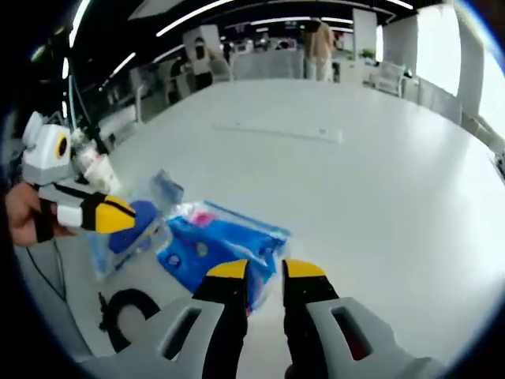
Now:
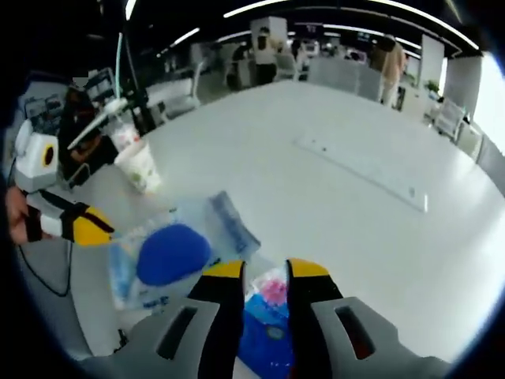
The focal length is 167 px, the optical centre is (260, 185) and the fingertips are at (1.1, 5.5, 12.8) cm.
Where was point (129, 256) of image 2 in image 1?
[104, 239]
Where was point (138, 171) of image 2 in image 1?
[102, 177]
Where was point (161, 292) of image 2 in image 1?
[126, 252]
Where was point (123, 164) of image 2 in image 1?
[90, 175]
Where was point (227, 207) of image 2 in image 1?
[163, 176]
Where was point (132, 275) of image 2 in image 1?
[107, 250]
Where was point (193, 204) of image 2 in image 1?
[142, 184]
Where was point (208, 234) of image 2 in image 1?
[154, 198]
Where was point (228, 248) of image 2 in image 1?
[166, 202]
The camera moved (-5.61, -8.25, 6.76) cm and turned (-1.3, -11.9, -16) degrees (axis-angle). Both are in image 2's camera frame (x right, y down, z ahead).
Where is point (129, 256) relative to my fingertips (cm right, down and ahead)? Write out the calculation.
Match in image 1: (104, 239)
Lens distortion: too large to triangulate
Estimated depth: about 16.4 cm
Right of the camera: about -18.3 cm
Down from the camera: about 9.9 cm
Offset = (right, down, depth) - fingertips = (-18.3, 9.9, 16.4) - (1.1, 5.5, 12.8) = (-19.4, 4.4, 3.6) cm
Would the fingertips close on that exact spot? no
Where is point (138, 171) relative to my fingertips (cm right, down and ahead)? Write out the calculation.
Match in image 1: (102, 177)
Lens distortion: too large to triangulate
Estimated depth: about 22.4 cm
Right of the camera: about -20.4 cm
Down from the camera: about -2.3 cm
Offset = (right, down, depth) - fingertips = (-20.4, -2.3, 22.4) - (1.1, 5.5, 12.8) = (-21.5, -7.8, 9.6) cm
Would the fingertips close on that exact spot? no
